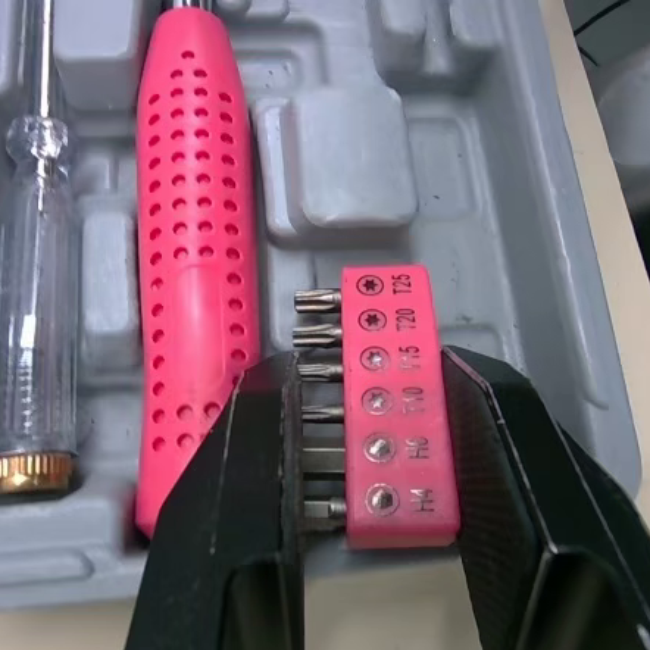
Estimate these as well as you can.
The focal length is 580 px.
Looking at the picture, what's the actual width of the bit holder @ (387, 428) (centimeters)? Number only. 1.6
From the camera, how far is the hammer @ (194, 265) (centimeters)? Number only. 9.9
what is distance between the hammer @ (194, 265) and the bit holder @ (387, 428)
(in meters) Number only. 0.043
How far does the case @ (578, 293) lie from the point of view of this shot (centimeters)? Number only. 10.4
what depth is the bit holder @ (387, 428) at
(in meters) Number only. 0.089
